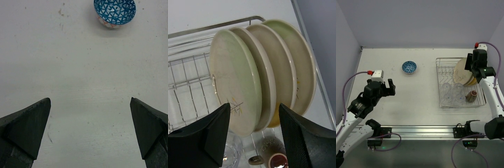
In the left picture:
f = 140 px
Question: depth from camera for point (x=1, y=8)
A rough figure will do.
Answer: Approx. 40 cm

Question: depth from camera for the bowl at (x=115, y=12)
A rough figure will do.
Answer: Approx. 41 cm

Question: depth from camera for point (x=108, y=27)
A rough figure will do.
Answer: Approx. 41 cm

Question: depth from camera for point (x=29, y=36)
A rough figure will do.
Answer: Approx. 38 cm

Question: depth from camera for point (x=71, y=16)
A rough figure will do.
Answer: Approx. 41 cm

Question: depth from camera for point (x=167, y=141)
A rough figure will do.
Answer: Approx. 7 cm

